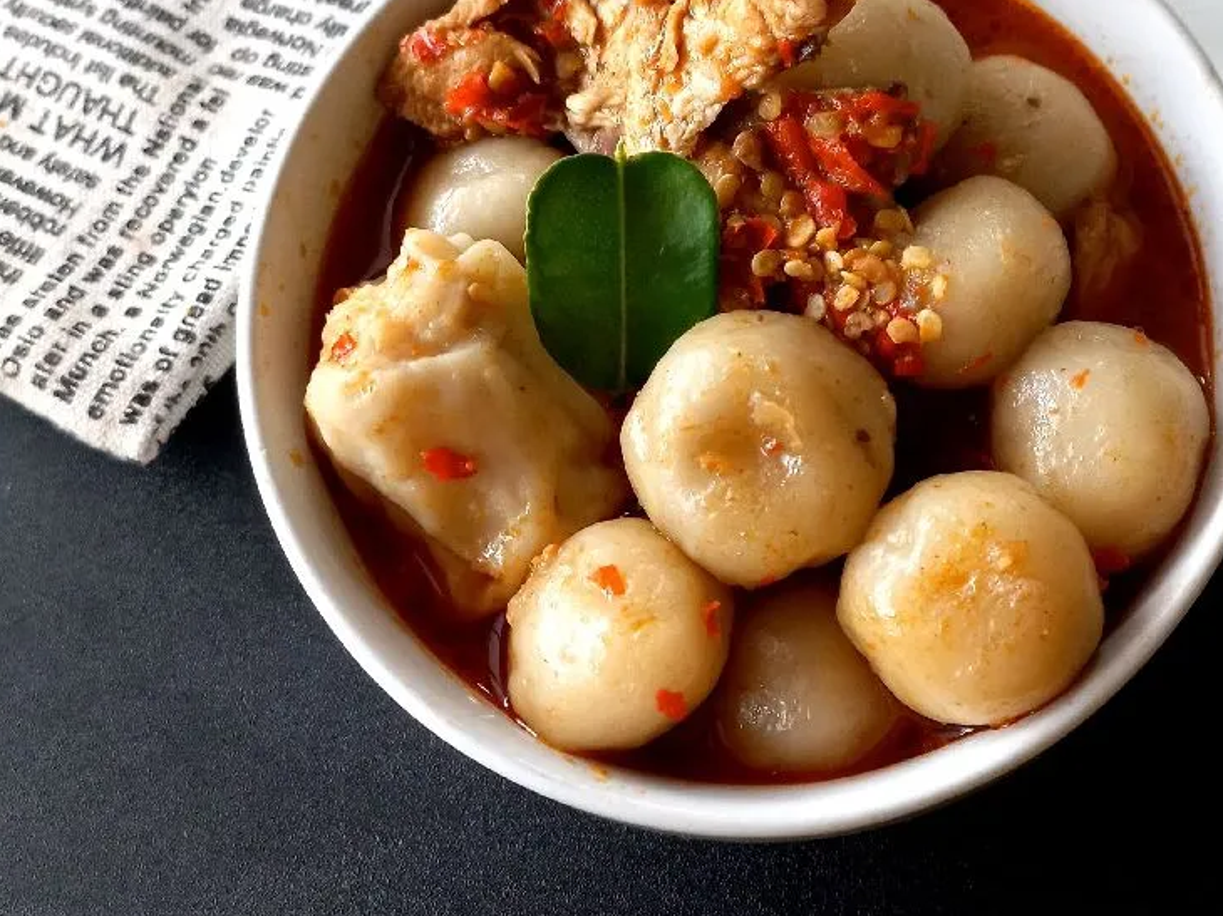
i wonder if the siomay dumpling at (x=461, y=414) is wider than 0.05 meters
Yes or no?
No.
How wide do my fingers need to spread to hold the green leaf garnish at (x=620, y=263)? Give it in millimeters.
Just about 24 millimeters.
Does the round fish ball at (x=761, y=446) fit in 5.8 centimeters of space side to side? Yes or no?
Yes.
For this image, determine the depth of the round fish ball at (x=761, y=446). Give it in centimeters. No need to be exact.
It's about 29 centimeters away.
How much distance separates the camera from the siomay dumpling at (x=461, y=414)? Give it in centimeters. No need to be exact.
The depth is 30 centimeters.
